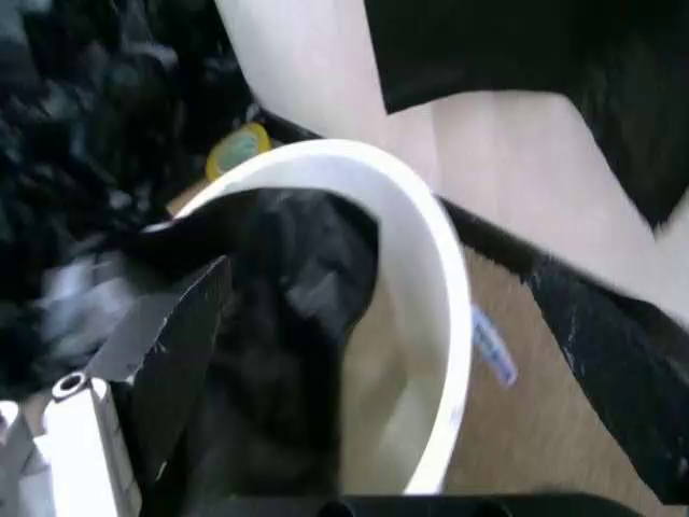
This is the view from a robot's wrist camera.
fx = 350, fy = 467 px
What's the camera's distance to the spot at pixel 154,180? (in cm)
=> 68.3 cm
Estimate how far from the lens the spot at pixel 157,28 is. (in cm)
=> 60.0 cm
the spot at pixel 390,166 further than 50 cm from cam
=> no
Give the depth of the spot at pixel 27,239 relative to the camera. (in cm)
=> 62.9 cm
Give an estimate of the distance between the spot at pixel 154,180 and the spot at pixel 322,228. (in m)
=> 0.536 m
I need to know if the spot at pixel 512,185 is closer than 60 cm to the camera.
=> yes
